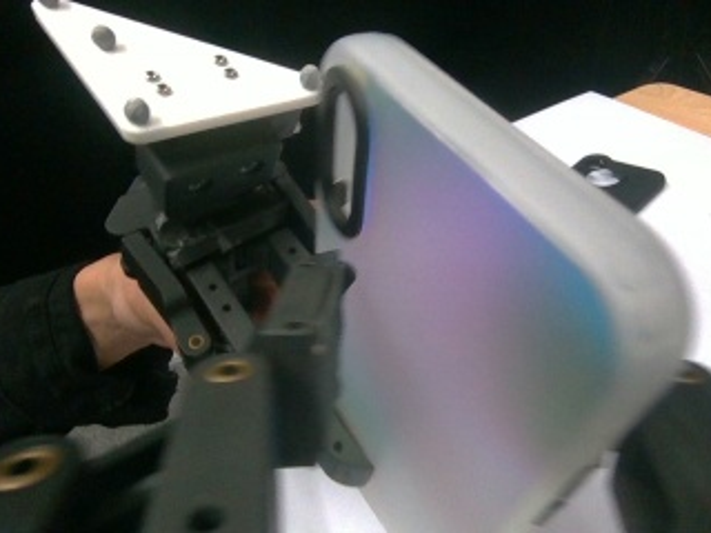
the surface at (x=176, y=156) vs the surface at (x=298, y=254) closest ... the surface at (x=176, y=156)
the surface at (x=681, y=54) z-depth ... 129.3 centimetres
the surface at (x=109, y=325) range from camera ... 23.8 centimetres
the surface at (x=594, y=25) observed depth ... 127.5 centimetres
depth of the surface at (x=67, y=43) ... 14.8 centimetres
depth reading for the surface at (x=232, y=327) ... 16.6 centimetres
